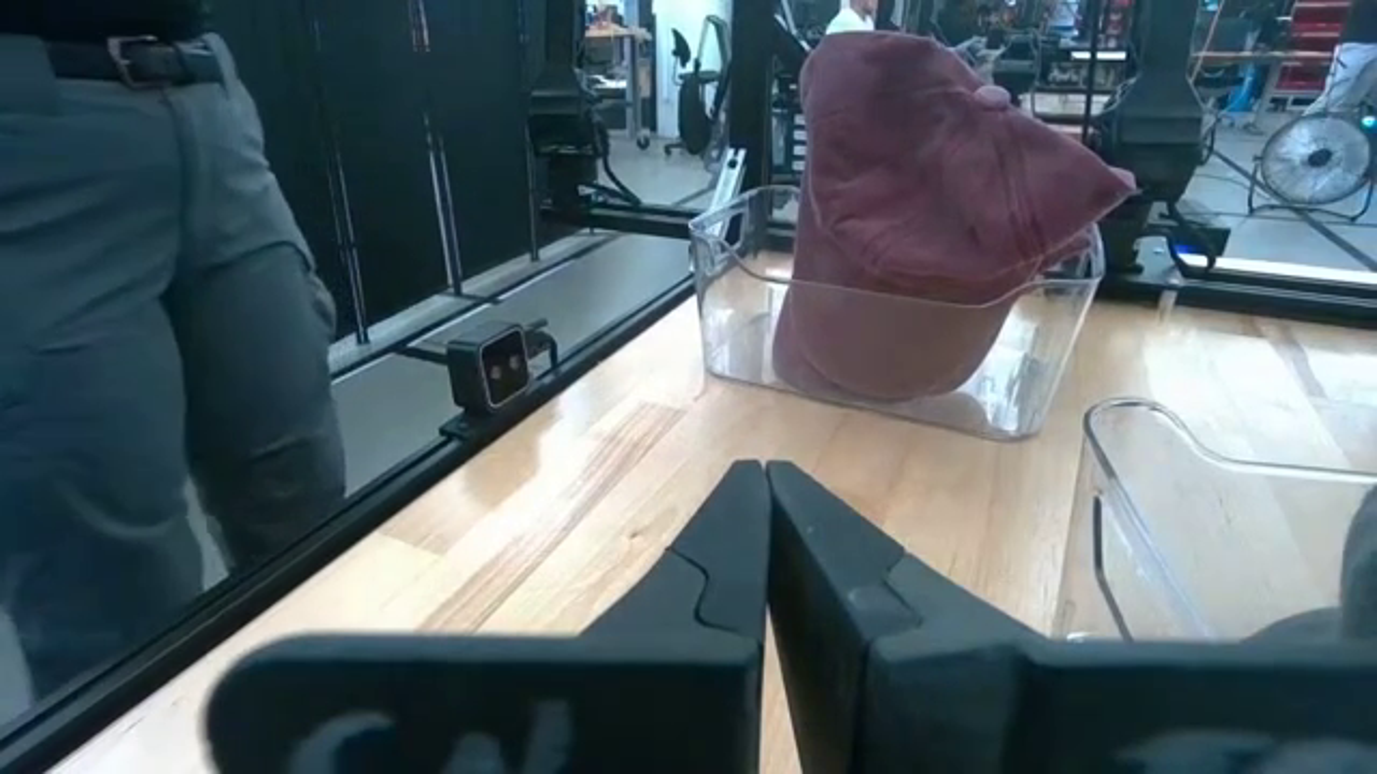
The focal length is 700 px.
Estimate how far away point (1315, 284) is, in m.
0.633
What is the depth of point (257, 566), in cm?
33.2
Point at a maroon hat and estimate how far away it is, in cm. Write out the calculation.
Location: (954, 203)
Endpoints: (792, 381), (997, 86)
Apparent size = √((997 - 792)² + (381 - 86)²) = 359 px
Physical size ≈ 21.3 cm
Distance from the camera = focal length × physical size / apparent size = 700 × 21.3 / 359 = 41.5 cm
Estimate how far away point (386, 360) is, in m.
2.297
